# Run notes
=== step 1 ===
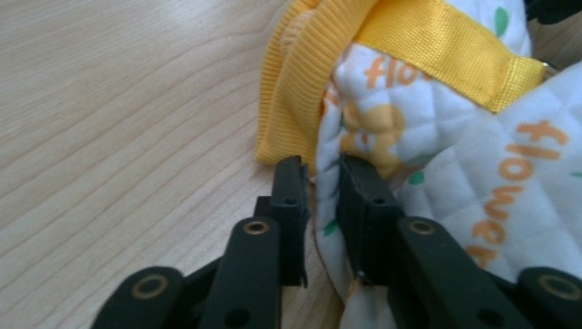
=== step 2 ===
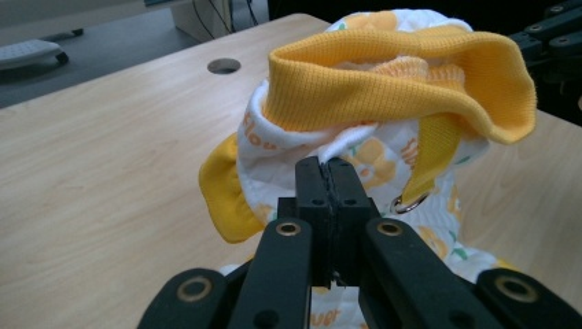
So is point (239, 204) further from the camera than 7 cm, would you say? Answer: yes
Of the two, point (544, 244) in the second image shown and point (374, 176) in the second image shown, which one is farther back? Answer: point (544, 244) in the second image shown
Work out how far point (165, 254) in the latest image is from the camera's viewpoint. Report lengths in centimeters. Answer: 23.8 cm
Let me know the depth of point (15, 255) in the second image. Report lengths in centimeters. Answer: 23.3 cm
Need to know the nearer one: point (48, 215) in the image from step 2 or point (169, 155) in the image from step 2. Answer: point (48, 215) in the image from step 2
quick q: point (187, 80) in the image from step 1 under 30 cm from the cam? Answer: yes
